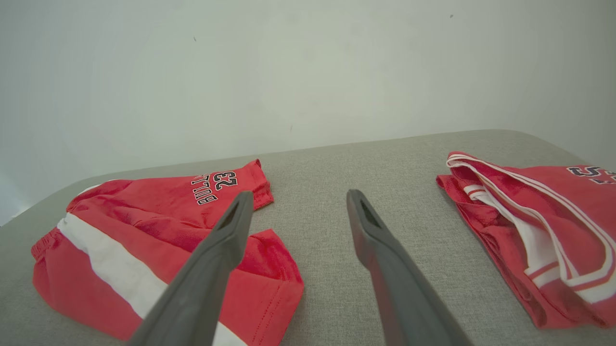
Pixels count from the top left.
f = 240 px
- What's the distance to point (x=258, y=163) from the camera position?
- The distance from the camera to point (x=258, y=163) is 352mm.
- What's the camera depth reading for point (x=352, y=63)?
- Point (x=352, y=63) lies at roughly 547mm from the camera.
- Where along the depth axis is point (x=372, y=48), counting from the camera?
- Relative to the camera, point (x=372, y=48) sits at a depth of 528mm.
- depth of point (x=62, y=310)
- Point (x=62, y=310) is at a depth of 209mm.
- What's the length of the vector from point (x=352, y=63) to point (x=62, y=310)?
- The distance from point (x=352, y=63) to point (x=62, y=310) is 629mm.
